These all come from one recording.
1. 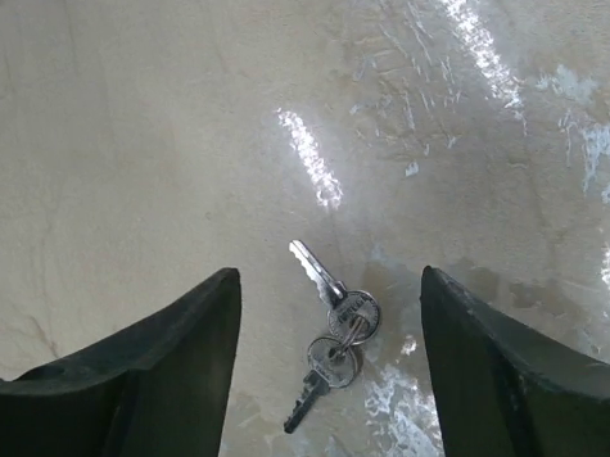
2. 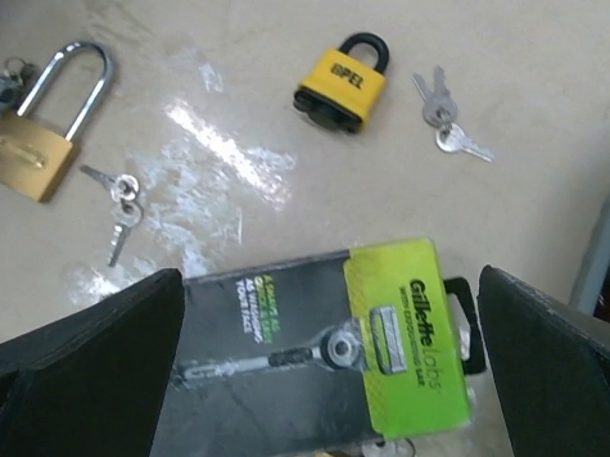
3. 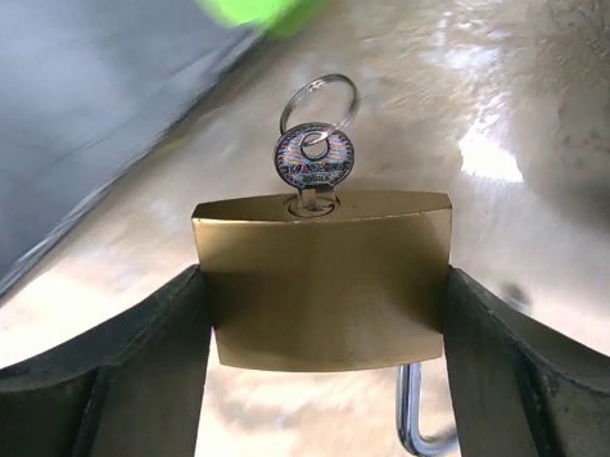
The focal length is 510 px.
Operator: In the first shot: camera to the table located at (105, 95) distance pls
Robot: 0.227 m
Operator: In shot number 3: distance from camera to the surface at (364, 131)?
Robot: 0.158 m
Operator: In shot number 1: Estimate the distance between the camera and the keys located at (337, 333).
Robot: 0.184 m
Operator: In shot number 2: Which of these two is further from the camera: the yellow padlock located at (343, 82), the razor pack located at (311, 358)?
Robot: the yellow padlock
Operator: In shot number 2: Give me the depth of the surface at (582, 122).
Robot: 0.317 m
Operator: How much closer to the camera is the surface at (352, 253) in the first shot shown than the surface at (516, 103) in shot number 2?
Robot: 0.143 m
